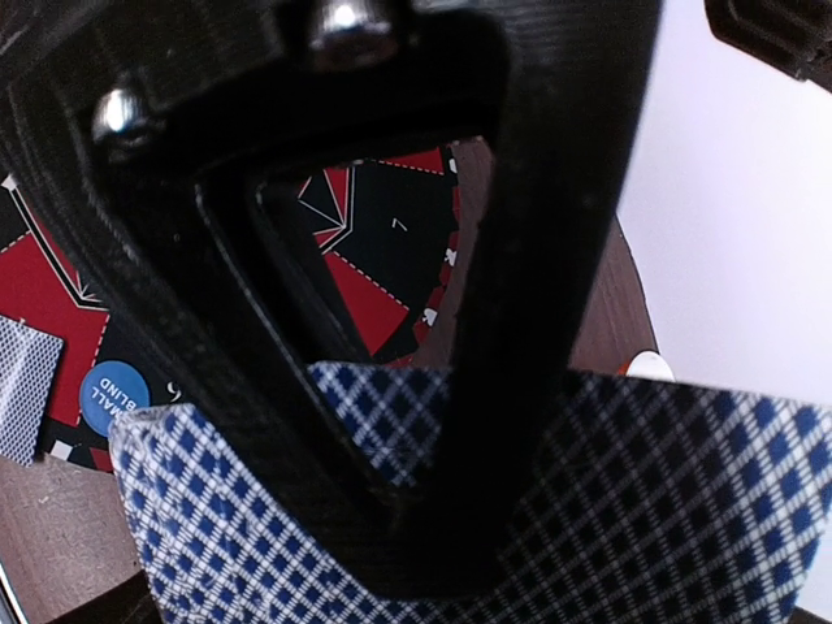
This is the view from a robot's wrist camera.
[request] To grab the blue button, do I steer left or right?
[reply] left
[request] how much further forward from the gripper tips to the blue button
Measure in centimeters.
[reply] roughly 12.6 centimeters
